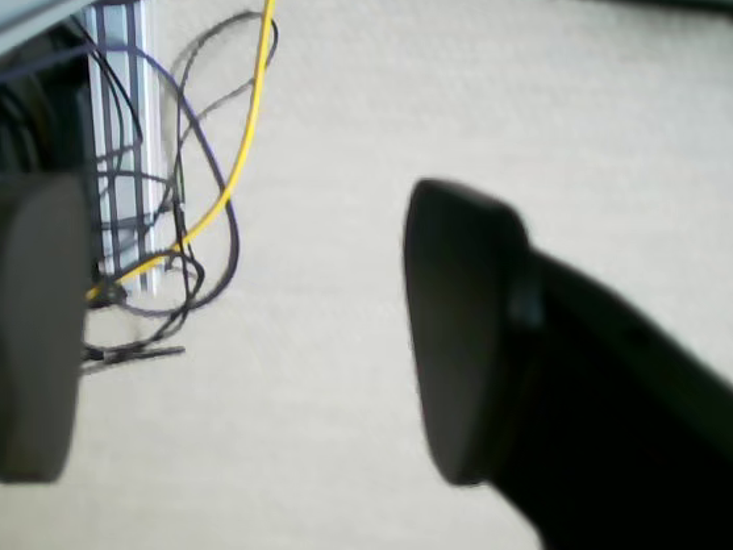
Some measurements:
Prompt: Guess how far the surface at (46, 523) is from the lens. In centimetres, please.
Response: It's roughly 102.1cm from the lens.

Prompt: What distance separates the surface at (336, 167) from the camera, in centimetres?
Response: Depth: 65.6cm.

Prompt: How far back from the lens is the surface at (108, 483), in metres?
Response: Its depth is about 0.985m.

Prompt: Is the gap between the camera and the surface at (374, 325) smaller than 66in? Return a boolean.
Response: true

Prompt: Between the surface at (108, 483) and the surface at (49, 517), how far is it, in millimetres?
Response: The distance is about 127mm.

